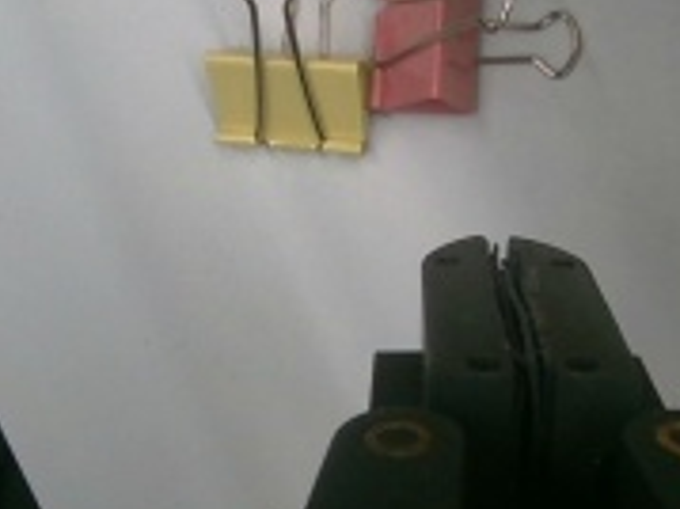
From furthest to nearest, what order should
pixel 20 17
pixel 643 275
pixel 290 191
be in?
pixel 20 17 → pixel 290 191 → pixel 643 275

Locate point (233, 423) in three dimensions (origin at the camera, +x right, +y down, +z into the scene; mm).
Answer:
(-30, 48, 238)

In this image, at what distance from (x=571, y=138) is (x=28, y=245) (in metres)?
0.160

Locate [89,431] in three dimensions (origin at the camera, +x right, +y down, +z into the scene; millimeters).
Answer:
(-72, 52, 247)

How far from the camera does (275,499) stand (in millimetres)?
235

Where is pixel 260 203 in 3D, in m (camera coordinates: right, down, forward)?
(-0.022, -0.014, 0.239)

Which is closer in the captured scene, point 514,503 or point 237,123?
point 514,503

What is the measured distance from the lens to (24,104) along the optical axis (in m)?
0.256

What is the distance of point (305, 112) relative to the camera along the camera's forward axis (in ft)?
0.736

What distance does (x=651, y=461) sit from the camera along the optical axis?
0.068 meters

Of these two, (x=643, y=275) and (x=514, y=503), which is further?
(x=643, y=275)

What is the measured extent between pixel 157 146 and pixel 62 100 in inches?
1.28

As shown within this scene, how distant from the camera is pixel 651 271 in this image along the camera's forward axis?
8.46 inches

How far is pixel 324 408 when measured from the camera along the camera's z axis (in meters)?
0.233

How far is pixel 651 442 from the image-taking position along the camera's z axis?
7.0cm

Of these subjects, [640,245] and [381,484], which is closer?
[381,484]

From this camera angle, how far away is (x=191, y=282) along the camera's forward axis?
24.3 cm

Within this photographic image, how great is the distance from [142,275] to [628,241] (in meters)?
0.138

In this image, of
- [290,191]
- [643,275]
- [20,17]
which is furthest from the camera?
[20,17]

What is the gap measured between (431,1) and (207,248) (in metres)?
0.093

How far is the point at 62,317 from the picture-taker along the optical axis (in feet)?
0.822

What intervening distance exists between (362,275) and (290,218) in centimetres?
2.6

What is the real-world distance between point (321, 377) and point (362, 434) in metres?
0.160
